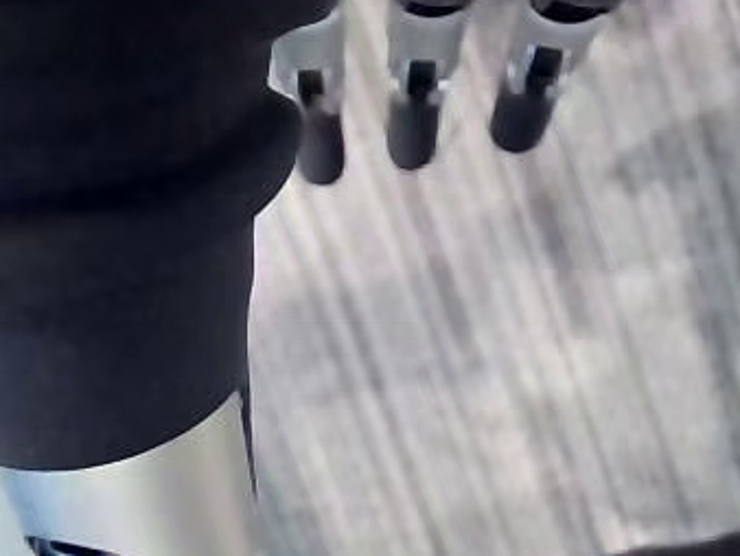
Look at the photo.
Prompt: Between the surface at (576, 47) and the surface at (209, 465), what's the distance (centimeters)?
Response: From the surface at (576, 47) to the surface at (209, 465) it is 12.3 centimeters.

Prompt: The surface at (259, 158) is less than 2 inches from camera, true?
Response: no

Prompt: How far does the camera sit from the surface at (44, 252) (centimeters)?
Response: Seen from the camera, the surface at (44, 252) lies at a depth of 5.6 centimeters.

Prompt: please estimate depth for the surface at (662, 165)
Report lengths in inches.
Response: Measured from the camera, the surface at (662, 165) is 15.6 inches away.

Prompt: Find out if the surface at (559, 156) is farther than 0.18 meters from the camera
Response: yes

